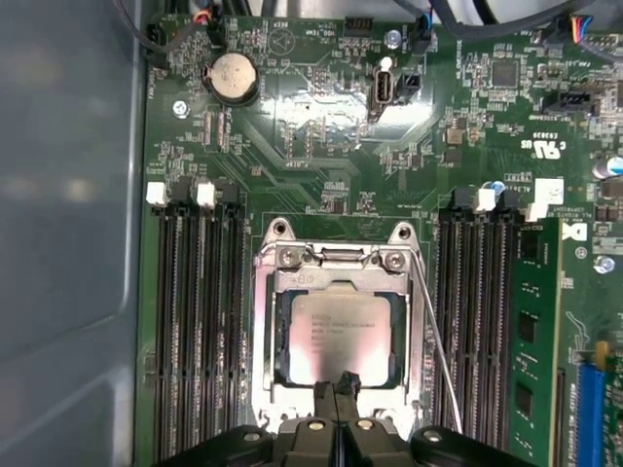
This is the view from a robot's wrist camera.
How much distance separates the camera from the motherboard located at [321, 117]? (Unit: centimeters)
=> 17.6 cm.
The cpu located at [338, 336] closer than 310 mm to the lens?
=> Yep.
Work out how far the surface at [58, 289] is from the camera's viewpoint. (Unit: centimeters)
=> 12.3 cm.
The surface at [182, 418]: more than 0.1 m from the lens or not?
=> Yep.
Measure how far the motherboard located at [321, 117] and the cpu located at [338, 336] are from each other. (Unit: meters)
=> 0.099 m.
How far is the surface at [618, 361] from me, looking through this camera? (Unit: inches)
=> 6.3 in.
